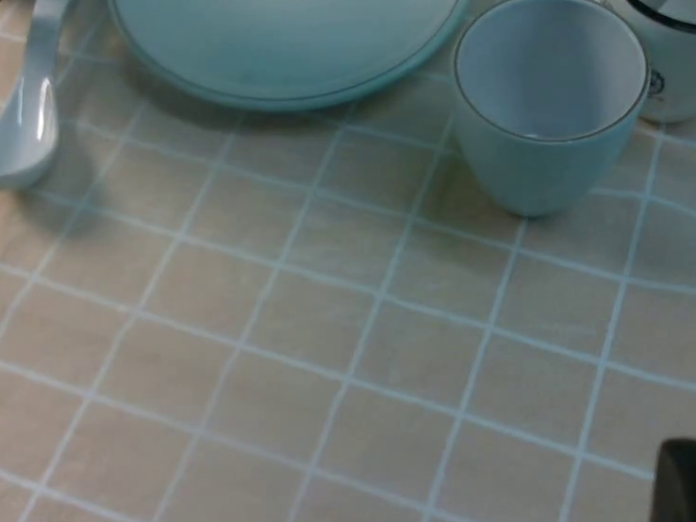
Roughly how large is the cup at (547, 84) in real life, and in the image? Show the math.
Real span ≈ 8.1 cm
Edge pixels: (475, 175), (608, 9)
Span in the image = √((608 − 475)² + (175 − 9)²) = 213 px
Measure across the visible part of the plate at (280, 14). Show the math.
Real span ≈ 16.7 cm
Edge pixels: (112, 16), (461, 16)
Span in the image = 461 − 112 = 349 px
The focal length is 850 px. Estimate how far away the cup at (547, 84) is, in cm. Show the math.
Distance from the camera = focal length × real span / span in the image = 850 × 8.1 / 213 = 32.3 cm
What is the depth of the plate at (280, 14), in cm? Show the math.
Distance from the camera = focal length × real span / span in the image = 850 × 16.7 / 349 = 40.7 cm
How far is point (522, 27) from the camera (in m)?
0.341
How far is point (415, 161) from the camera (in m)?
0.391
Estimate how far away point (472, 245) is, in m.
0.371
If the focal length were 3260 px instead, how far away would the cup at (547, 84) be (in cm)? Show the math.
Distance from the camera = focal length × real span / span in the image = 3260 × 8.1 / 213 = 124.0 cm
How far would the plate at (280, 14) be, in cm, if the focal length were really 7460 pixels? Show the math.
Distance from the camera = focal length × real span / span in the image = 7460 × 16.7 / 349 = 357.0 cm
